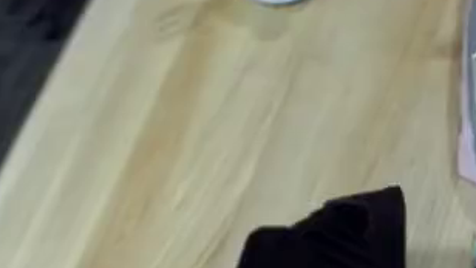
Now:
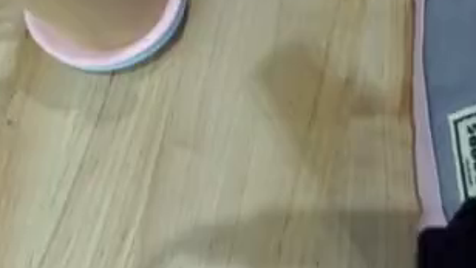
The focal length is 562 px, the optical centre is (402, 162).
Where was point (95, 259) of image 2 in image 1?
[247, 124]
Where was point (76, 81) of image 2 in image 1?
[252, 8]
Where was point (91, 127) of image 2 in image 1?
[257, 40]
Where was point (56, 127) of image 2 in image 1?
[234, 37]
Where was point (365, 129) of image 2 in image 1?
[439, 66]
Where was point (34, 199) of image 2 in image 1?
[214, 80]
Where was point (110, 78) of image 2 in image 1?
[274, 9]
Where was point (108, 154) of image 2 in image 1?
[265, 58]
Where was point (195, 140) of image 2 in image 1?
[323, 57]
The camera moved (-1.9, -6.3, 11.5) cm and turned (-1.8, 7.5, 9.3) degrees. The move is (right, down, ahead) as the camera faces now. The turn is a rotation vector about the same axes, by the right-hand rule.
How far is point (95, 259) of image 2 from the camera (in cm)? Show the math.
Match in image 1: (247, 124)
Lens distortion: small
With the camera's turn undone = (247, 124) rotated by (1.8, -7.5, -9.3) degrees = (158, 137)
Shift in y = 137 − 259 = -122 px
Pixels from centre = 137 − 162 = -25 px
Depth = (focal length × move down − pixels from centre × move ahead) ÷ shift = (562 × (-6.3) − (-25) × 11.5) ÷ (-122) = (-3540.6 − (-287.5)) ÷ (-122) = -3253.1 ÷ (-122) = 26.7 cm
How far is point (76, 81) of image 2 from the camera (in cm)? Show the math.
Match in image 1: (252, 8)
Lens distortion: small
With the camera's turn undone = (252, 8) rotated by (1.8, -7.5, -9.3) degrees = (142, 15)
Shift in x = 142 − 76 = 66 px
Pixels from centre = 142 − 402 = -260 px
Depth = (focal length × move right − pixels from centre × move ahead) ÷ shift = (562 × (-1.9) − (-260) × 11.5) ÷ 66 = (-1067.8 − (-2990)) ÷ 66 = 1922.2 ÷ 66 = 29.1 cm
